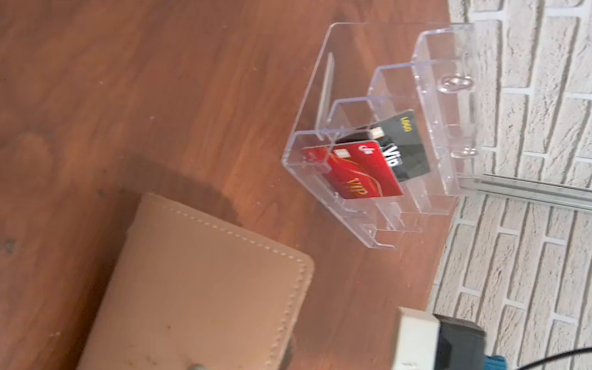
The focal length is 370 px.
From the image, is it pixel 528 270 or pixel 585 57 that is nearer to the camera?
pixel 585 57

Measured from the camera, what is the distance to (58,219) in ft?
0.498

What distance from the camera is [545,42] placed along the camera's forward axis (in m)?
0.513

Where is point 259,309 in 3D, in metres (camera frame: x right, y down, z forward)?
(-0.013, 0.044, 0.139)

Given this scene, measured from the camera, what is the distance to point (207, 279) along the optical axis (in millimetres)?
144

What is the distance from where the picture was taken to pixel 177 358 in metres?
0.138

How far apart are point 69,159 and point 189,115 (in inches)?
2.25

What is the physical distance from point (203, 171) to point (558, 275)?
2.637 ft

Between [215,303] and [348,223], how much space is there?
22.8cm

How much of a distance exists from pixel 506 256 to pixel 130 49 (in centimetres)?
82.6

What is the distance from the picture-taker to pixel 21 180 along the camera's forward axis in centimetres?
14.3

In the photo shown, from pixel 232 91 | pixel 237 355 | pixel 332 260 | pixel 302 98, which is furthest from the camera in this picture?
pixel 332 260

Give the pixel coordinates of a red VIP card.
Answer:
(359, 177)

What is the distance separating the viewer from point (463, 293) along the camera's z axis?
2.550ft

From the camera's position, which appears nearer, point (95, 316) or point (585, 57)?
point (95, 316)

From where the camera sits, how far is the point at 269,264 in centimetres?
14.2

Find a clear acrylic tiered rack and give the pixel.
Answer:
(397,65)

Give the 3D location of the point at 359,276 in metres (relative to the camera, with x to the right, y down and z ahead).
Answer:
(0.073, 0.097, 0.407)

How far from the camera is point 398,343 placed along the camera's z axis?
0.610 feet
